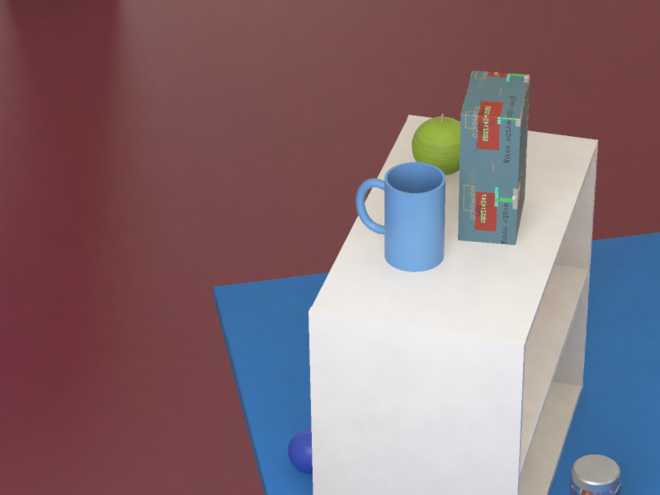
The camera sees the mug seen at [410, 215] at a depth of 2.34m.
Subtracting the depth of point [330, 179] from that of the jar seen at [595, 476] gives -2.35m.
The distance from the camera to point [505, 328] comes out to 2.29m.
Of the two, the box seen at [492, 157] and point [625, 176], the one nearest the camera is the box seen at [492, 157].
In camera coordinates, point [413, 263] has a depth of 2.37m.
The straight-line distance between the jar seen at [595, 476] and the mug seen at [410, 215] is 0.41m.
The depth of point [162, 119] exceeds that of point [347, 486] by 2.66m.
